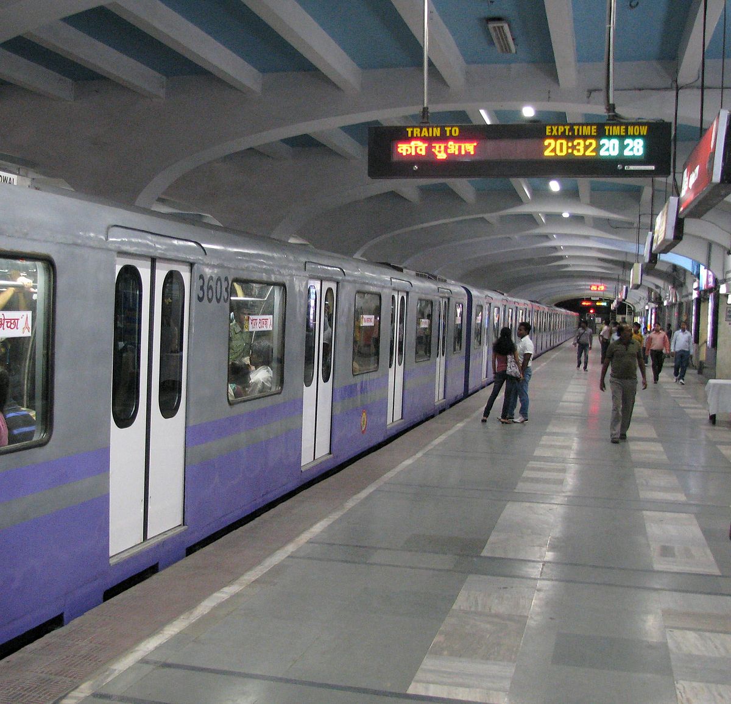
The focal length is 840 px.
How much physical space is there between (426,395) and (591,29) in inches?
247

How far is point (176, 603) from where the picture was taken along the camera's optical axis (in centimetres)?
515

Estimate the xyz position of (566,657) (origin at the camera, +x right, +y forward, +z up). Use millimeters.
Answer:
(1061, 4422, -1611)

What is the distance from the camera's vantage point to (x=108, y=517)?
16.5 ft

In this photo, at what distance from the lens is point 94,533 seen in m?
4.89

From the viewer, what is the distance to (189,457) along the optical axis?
19.7 ft

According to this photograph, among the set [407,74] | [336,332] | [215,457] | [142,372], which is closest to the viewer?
[142,372]

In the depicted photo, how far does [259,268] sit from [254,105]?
288 inches

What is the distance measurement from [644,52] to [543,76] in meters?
1.51

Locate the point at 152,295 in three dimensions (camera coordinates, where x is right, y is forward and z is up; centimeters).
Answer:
(-140, 550, 37)

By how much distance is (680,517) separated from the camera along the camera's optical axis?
7.73m

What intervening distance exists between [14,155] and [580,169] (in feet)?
32.3

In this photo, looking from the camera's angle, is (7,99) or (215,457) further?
(7,99)

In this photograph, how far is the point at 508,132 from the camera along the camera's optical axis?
9070 millimetres

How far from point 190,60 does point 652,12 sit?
259 inches

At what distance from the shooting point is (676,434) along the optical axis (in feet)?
43.5

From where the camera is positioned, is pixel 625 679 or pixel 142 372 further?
pixel 142 372

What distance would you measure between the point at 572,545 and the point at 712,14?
20.2ft

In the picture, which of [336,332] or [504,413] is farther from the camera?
[504,413]

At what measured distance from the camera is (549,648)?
14.9 ft

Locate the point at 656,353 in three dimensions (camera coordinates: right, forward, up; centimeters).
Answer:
(819, 2359, -5)

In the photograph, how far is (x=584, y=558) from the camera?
633 centimetres

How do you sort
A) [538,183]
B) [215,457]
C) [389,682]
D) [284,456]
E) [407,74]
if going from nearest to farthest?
[389,682] < [215,457] < [284,456] < [407,74] < [538,183]
